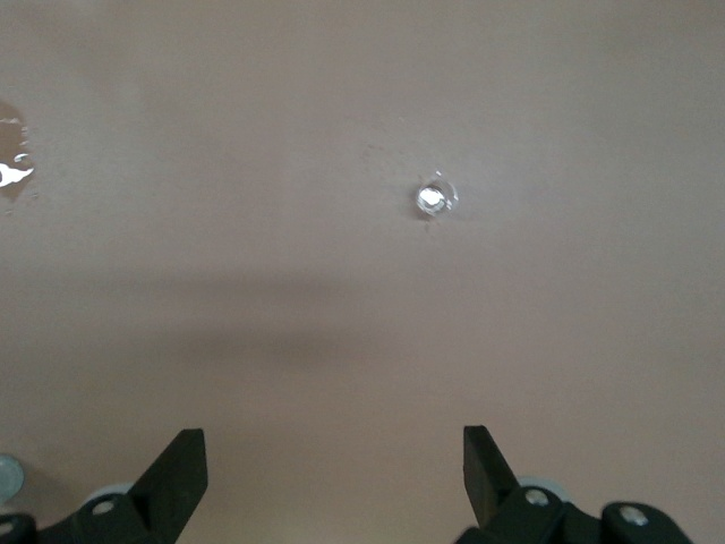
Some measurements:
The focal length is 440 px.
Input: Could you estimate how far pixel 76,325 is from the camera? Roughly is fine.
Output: approx. 64 cm
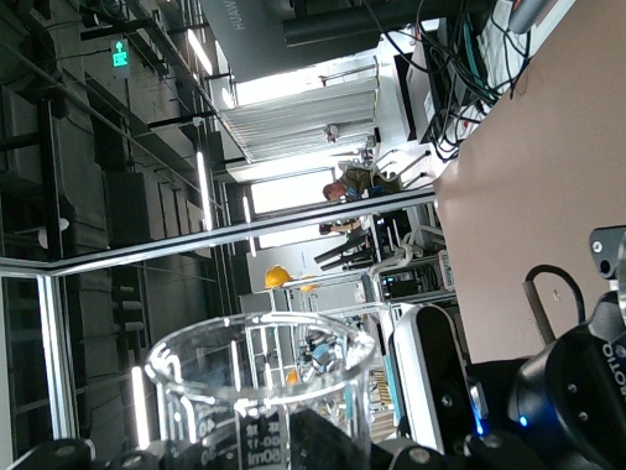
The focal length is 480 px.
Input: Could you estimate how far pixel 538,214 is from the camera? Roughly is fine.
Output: approx. 69 cm
